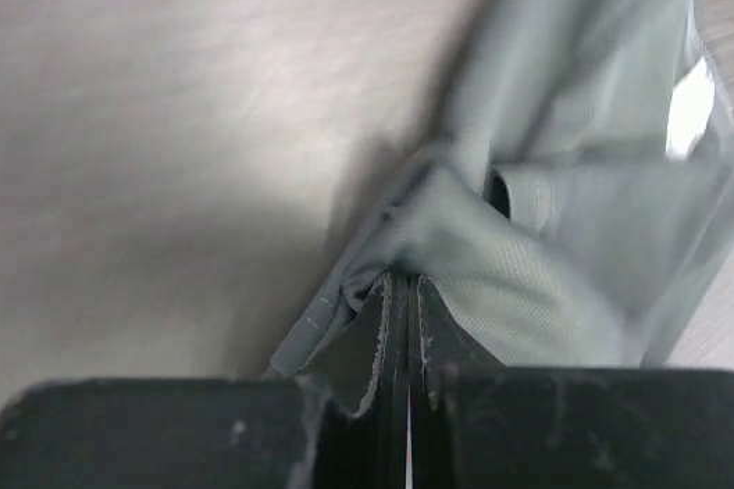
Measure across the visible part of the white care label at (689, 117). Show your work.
Physical size: about 4.3 cm
Edges: (682, 159), (699, 61)
Size in pixels = sqrt((699 - 682)^2 + (159 - 61)^2) = 99 px
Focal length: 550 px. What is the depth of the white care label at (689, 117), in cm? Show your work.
Depth = focal length * physical size / size in pixels = 550 * 4.3 / 99 = 23.9 cm
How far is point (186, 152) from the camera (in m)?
0.11
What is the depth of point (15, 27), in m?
0.09
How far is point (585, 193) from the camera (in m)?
0.21
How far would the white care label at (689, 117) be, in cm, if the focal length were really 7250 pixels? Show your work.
Depth = focal length * physical size / size in pixels = 7250 * 4.3 / 99 = 314.9 cm
